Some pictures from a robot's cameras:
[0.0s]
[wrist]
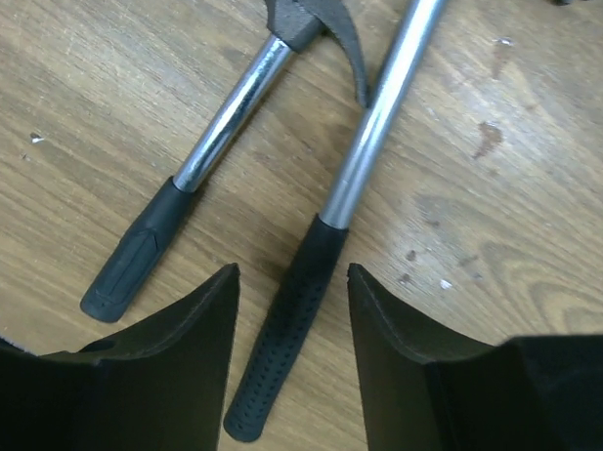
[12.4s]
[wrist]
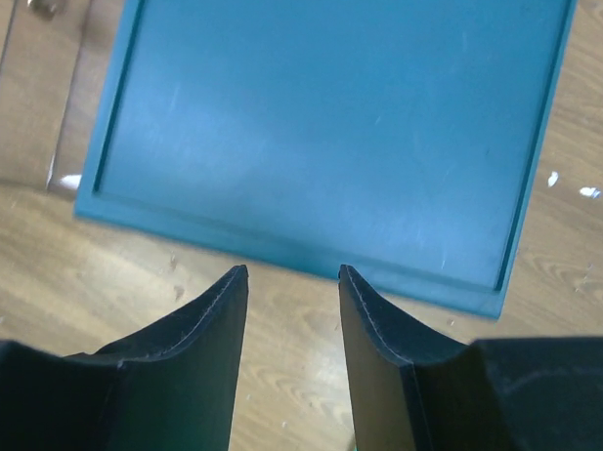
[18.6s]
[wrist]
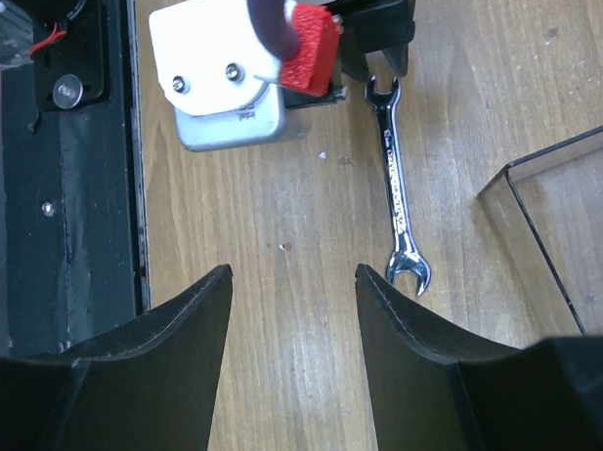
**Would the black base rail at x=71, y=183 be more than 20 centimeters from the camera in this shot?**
yes

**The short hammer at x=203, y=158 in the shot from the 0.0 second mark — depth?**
Close to 14.2 centimeters.

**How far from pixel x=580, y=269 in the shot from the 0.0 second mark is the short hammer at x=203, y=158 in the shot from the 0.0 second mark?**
Around 16.1 centimeters.

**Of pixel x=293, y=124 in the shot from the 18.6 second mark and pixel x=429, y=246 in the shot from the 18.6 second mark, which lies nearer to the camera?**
Pixel x=293, y=124 in the shot from the 18.6 second mark sits closer.

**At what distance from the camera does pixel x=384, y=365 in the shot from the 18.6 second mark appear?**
It's about 9.5 centimeters away.

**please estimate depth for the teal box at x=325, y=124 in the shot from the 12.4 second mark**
The teal box at x=325, y=124 in the shot from the 12.4 second mark sits about 20.2 centimeters away.

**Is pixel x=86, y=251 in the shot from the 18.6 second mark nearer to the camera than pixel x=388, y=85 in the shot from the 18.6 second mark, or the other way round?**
Pixel x=388, y=85 in the shot from the 18.6 second mark, I think.

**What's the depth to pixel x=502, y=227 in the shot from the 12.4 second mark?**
Its depth is about 19.9 centimeters.

